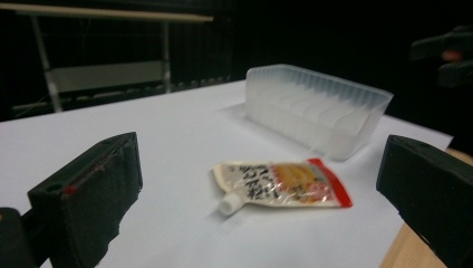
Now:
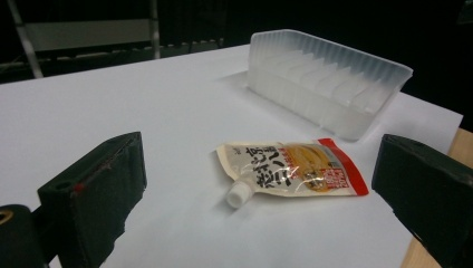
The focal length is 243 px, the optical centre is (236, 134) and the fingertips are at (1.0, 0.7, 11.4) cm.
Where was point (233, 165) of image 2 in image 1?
[227, 180]
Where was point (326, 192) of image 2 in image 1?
[311, 203]
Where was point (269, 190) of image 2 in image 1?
[258, 201]
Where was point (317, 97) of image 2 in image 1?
[305, 122]
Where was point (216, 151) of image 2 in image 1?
[213, 169]
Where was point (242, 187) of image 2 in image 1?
[233, 197]
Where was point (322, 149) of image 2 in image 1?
[310, 167]
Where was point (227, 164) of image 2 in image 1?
[221, 180]
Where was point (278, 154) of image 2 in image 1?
[267, 171]
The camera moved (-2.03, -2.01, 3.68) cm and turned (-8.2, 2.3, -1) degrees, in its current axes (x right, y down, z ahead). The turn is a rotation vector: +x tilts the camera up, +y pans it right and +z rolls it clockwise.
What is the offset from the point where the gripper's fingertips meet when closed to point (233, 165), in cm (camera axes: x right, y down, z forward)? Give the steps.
In image 1: (227, 180)
Lens distortion: small
With the camera's turn undone = (227, 180) rotated by (8.2, -2.3, 1) degrees = (217, 145)
Disparity in y = 145 - 165 = -20 px
Pixels from centre = 145 - 134 = 11 px
Depth = (focal length * move down - pixels from centre * move ahead) / disparity = (243 * (-2.01) - 11 * 3.68) / (-20) = (-488.43 - 40.48) / (-20) = -528.91 / (-20) = 26.4 cm
Right of the camera = (x - centre x) * depth / focal length = (233 - 236) * 26.4 / 243 = -0.3 cm
Down from the camera = (y - centre y) * depth / focal length = (165 - 134) * 26.4 / 243 = 3.4 cm
Offset = (right, down, depth) - fingertips = (-0.3, 3.4, 26.4) - (1.0, 0.7, 11.4) = (-1.3, 2.7, 15.0) cm
Would closing now pinch that exact spot? no
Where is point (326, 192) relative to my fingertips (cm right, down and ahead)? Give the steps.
In image 1: (311, 203)
Lens distortion: small
With the camera's turn undone = (311, 203) rotated by (8.2, -2.3, 1) degrees = (298, 167)
Disparity in x = 298 - 326 = -28 px
Pixels from centre = 298 - 236 = 62 px
Depth = (focal length * move right - pixels from centre * move ahead) / disparity = (243 * (-2.03) - 62 * 3.68) / (-28) = (-493.29 - 228.16) / (-28) = -721.45 / (-28) = 25.8 cm
Right of the camera = (x - centre x) * depth / focal length = (326 - 236) * 25.8 / 243 = 9.6 cm
Down from the camera = (y - centre y) * depth / focal length = (192 - 134) * 25.8 / 243 = 6.2 cm
Offset = (right, down, depth) - fingertips = (9.6, 6.2, 25.8) - (1.0, 0.7, 11.4) = (8.6, 5.5, 14.4) cm
Would closing now pinch that exact spot? no
